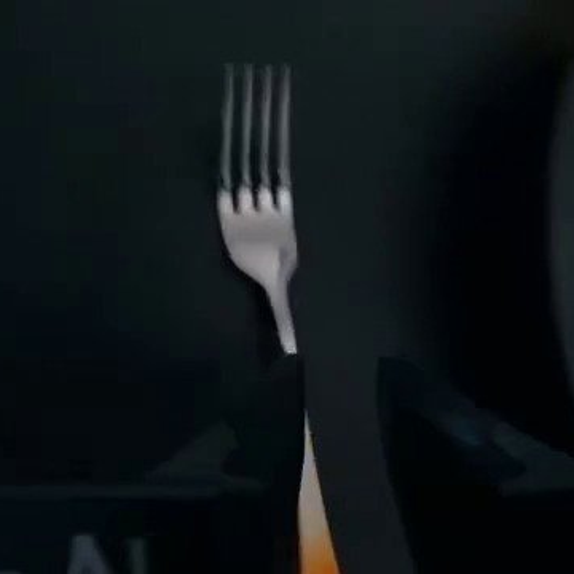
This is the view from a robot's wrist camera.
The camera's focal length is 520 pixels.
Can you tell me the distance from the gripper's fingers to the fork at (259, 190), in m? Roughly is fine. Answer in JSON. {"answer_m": 0.06}
